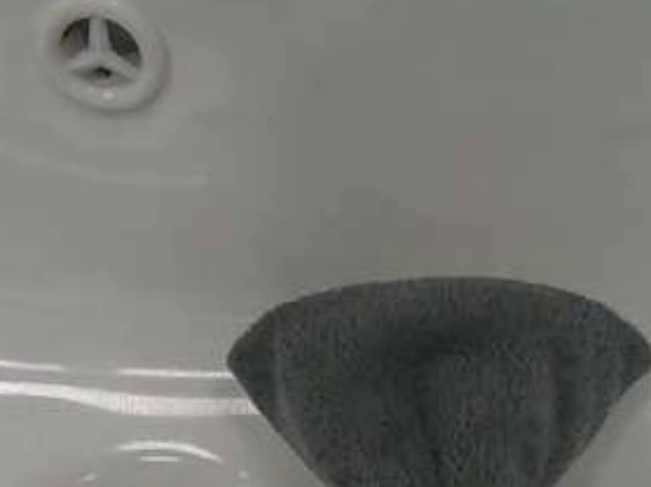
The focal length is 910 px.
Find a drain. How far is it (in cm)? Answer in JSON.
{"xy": [101, 50], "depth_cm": 19.8}
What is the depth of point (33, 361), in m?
0.248
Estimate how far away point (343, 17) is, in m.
0.195
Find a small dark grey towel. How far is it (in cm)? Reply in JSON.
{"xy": [441, 401], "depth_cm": 18.1}
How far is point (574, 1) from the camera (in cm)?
19.3
